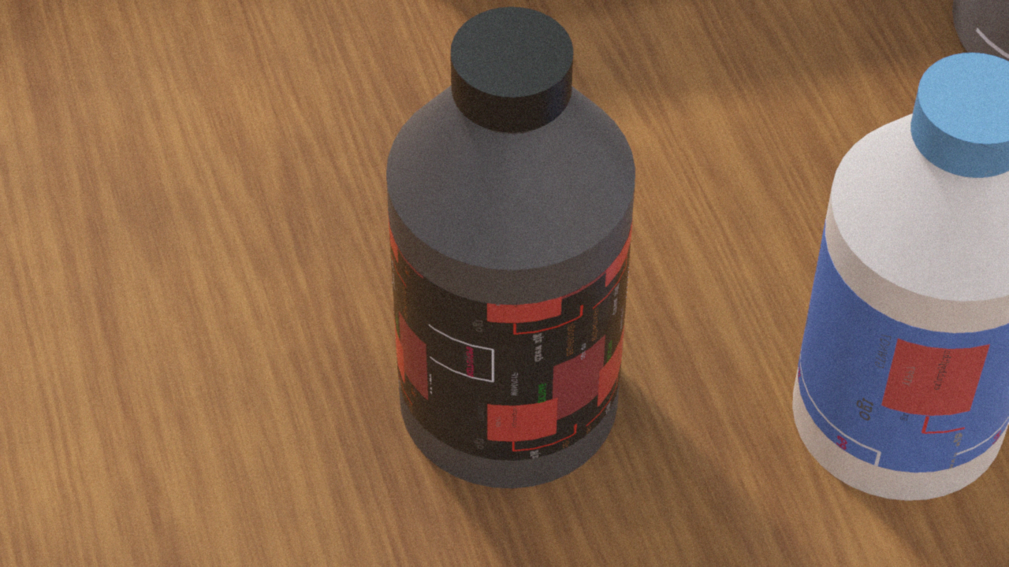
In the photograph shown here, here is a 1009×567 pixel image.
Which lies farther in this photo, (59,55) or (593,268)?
(59,55)

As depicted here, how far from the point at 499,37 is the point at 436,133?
31 millimetres

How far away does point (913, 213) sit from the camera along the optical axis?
564mm

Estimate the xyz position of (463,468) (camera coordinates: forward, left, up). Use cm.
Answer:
(64.2, 1.2, -5.3)

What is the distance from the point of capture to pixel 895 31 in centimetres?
75.5

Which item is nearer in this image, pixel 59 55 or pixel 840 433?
pixel 840 433

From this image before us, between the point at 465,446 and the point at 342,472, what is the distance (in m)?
0.040

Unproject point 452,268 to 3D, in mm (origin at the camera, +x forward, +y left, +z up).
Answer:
(568, 13, 4)

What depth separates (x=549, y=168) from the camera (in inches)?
21.88

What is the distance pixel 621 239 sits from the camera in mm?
581

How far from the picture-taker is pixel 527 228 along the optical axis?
1.835ft

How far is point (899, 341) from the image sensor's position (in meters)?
0.586

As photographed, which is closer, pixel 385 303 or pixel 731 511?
pixel 731 511

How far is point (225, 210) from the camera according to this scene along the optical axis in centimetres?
70.7

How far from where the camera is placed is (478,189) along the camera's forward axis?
21.92 inches

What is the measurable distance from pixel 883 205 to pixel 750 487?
11.2cm

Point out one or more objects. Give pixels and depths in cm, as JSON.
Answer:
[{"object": "bottle", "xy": [915, 294], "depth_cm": 56.9}]

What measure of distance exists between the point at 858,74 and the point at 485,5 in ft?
0.420
